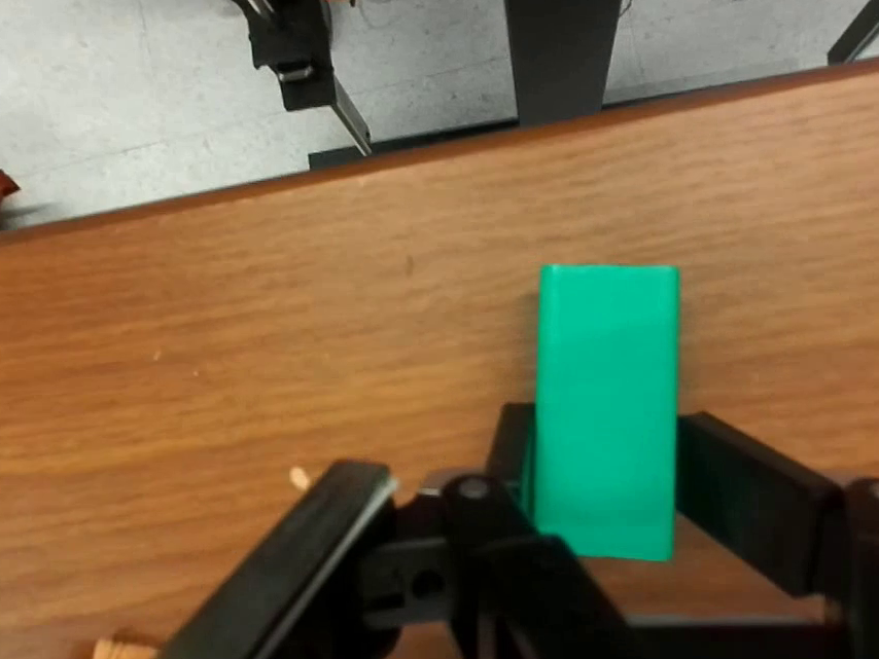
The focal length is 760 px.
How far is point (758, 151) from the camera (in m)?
0.186
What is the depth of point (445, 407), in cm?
19.6
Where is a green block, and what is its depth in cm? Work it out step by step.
Location: (608, 306)
Opposite edges: (535, 409), (675, 413)
Span in pixels = √((675 - 535)² + (413 - 409)²) = 140 px
Physical span ≈ 3.0 cm
Depth = focal length · physical span / span in pixels = 760 · 3.0 / 140 = 16.3 cm
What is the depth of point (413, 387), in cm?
19.6
